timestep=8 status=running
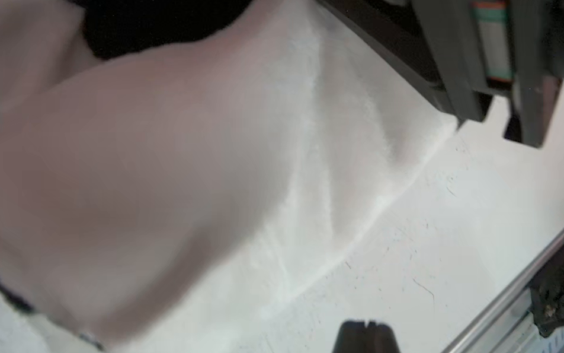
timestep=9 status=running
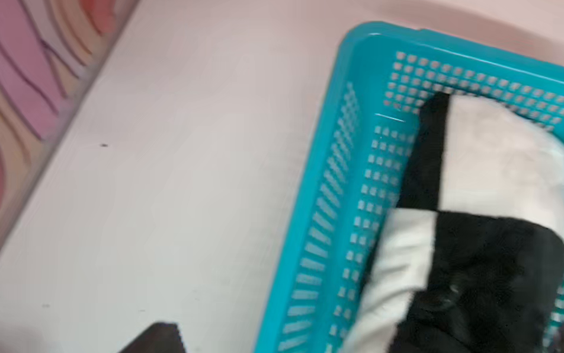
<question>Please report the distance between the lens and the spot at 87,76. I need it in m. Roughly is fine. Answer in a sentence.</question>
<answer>Seen from the camera, the spot at 87,76 lies at a depth of 0.46 m.</answer>
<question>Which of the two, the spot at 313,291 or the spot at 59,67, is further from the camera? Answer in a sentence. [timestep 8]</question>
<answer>Seen from the camera, of the spot at 313,291 and the spot at 59,67 the further one is the spot at 313,291.</answer>
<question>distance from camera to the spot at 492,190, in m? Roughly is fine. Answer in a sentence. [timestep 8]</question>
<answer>The spot at 492,190 lies at roughly 0.27 m from the camera.</answer>
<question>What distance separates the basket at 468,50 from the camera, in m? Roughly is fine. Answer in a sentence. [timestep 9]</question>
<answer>The camera is separated from the basket at 468,50 by 0.31 m.</answer>
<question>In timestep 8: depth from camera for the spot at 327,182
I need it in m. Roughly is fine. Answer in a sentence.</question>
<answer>As far as I can tell, the spot at 327,182 is 0.14 m from the camera.</answer>
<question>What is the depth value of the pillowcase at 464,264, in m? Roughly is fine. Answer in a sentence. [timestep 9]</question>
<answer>The picture puts the pillowcase at 464,264 at a depth of 0.29 m.</answer>
